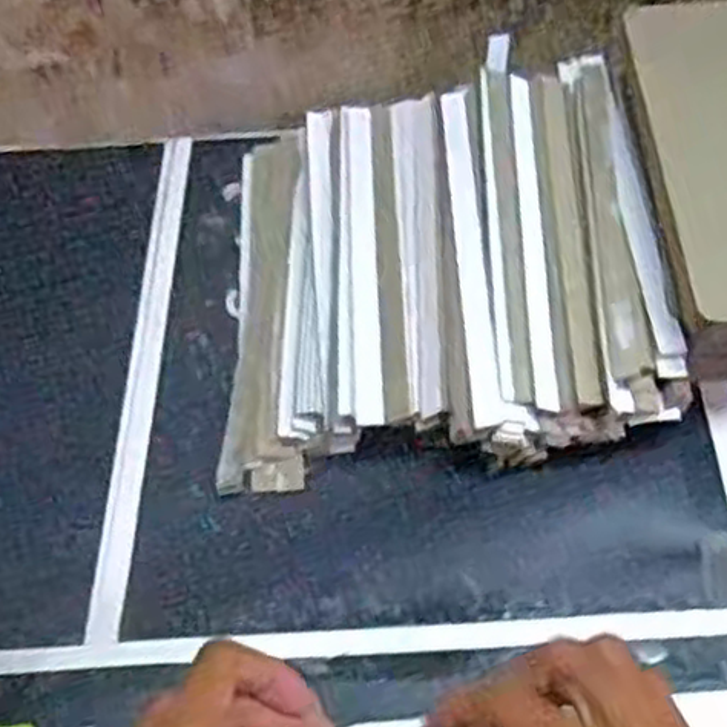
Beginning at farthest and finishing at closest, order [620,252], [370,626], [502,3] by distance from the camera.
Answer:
[502,3] > [620,252] > [370,626]

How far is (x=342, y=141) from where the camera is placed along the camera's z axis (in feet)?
1.953

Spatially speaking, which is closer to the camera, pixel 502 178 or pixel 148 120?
pixel 502 178

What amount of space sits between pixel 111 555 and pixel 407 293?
18.5 cm

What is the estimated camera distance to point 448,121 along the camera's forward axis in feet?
1.876

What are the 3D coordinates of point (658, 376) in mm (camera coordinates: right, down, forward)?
(133, 6, 469)

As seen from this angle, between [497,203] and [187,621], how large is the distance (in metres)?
0.251

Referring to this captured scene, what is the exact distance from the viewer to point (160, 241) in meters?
0.599

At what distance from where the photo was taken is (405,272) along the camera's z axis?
527 mm

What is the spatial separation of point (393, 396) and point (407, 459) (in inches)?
1.41

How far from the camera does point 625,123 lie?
558mm

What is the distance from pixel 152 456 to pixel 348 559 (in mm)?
110

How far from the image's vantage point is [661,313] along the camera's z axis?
0.478m

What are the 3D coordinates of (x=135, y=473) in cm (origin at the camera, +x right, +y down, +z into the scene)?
(-10.7, 5.2, 50.6)

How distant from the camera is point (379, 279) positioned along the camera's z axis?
1.738 feet

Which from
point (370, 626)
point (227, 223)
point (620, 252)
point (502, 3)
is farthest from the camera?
point (502, 3)

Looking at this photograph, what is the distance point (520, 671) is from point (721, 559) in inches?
5.06

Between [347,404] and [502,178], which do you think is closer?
[347,404]

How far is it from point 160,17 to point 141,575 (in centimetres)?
36.5

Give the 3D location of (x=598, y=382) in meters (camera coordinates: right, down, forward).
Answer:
(0.105, 0.009, 0.465)

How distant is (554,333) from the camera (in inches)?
19.03

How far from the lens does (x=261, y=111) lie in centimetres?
72.2
